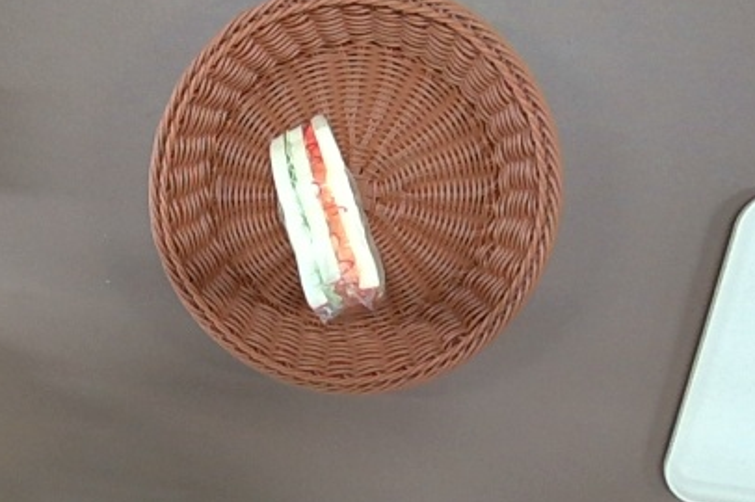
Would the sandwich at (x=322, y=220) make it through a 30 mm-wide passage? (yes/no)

no

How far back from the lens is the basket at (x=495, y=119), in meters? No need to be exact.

Around 0.52 m.

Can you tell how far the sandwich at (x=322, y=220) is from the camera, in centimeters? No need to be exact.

Looks like 48 cm.

